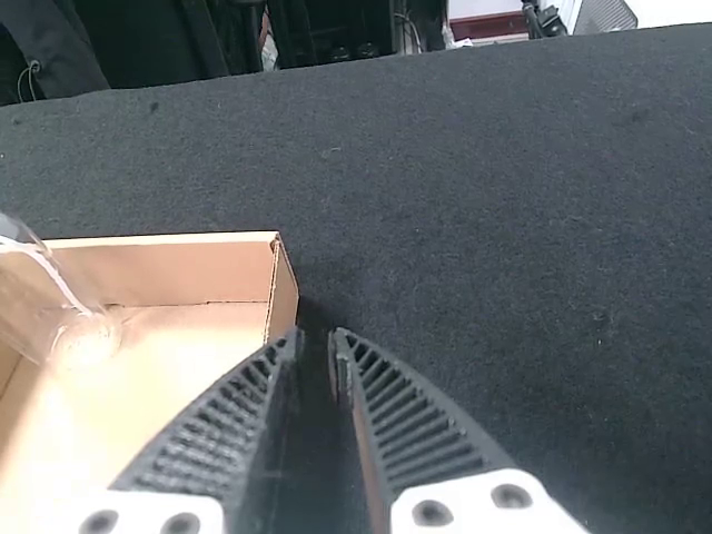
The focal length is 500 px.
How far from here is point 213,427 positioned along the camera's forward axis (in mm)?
98

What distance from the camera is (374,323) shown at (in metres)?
0.264

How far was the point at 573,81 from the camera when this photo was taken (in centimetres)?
36.0

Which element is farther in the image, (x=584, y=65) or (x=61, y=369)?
(x=584, y=65)

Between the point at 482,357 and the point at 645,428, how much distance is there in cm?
7.5

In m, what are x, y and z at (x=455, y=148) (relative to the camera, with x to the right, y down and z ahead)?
(0.060, -0.079, 0.333)

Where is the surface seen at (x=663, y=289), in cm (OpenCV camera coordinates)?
(15.3, 1.1, 25.8)

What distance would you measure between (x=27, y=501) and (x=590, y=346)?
27.3cm

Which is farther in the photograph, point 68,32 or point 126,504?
point 68,32

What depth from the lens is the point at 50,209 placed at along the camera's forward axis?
33.7 centimetres

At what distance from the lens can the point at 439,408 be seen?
0.337 ft

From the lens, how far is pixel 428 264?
282 mm

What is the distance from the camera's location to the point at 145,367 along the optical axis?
261 mm

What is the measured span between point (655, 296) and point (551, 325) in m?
0.056

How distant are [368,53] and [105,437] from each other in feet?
3.961

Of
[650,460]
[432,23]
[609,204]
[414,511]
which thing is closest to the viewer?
[414,511]

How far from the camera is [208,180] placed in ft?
1.109

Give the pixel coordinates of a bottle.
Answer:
(43,306)
